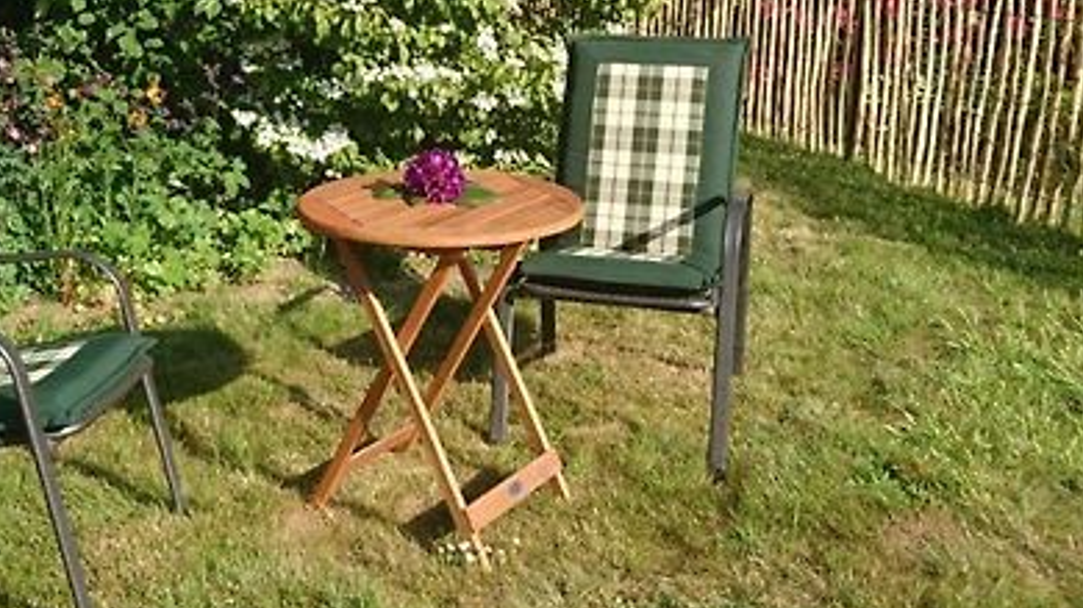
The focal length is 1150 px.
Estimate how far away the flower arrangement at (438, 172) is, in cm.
342.4
